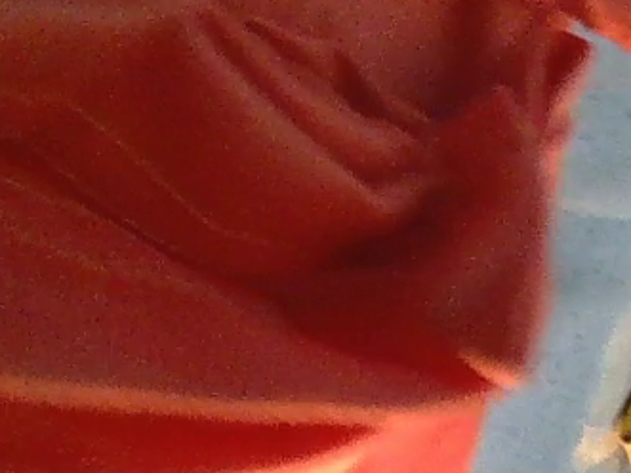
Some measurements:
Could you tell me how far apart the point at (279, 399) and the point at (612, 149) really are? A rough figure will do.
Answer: 209 millimetres
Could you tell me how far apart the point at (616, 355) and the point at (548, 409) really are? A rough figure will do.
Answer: 93 millimetres
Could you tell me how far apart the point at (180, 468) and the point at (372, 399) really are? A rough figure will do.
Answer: 28 millimetres
